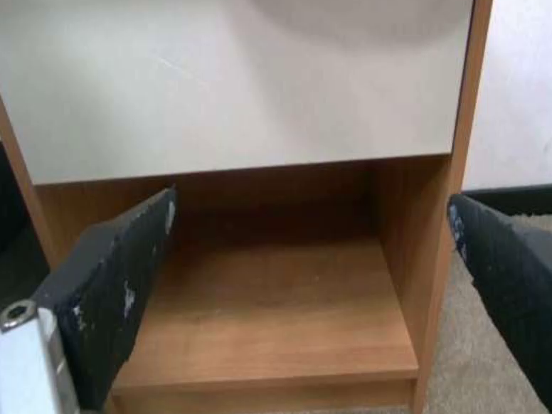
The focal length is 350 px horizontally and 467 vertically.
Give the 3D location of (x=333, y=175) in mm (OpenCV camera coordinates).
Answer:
(102, -42, 601)

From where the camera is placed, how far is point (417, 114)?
0.264 meters

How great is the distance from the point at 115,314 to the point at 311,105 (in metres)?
0.200

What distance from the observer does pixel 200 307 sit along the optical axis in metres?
0.473

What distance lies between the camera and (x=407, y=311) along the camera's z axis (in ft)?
1.348

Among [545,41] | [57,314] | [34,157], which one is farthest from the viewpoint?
[545,41]

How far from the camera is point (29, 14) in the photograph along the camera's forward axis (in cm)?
23.7

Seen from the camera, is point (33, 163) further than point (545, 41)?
No

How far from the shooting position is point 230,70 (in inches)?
9.93

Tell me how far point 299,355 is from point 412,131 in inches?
9.43

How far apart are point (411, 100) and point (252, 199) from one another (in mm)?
394

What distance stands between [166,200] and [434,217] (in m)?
0.277

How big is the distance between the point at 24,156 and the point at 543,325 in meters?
0.339

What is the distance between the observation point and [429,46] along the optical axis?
243 mm

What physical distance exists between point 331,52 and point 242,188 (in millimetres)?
385

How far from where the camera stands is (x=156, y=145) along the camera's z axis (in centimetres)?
27.7

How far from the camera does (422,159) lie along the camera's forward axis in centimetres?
34.7

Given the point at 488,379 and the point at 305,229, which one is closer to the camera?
the point at 488,379

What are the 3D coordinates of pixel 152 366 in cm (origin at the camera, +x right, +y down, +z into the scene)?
(-14.8, 14.4, 41.8)

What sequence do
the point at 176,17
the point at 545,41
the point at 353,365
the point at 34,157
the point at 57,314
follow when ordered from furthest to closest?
the point at 545,41 → the point at 353,365 → the point at 34,157 → the point at 176,17 → the point at 57,314

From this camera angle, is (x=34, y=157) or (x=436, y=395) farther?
(x=436, y=395)

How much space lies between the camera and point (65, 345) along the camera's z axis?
0.254 ft

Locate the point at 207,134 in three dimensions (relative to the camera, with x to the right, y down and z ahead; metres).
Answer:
(-0.054, -0.043, 0.273)
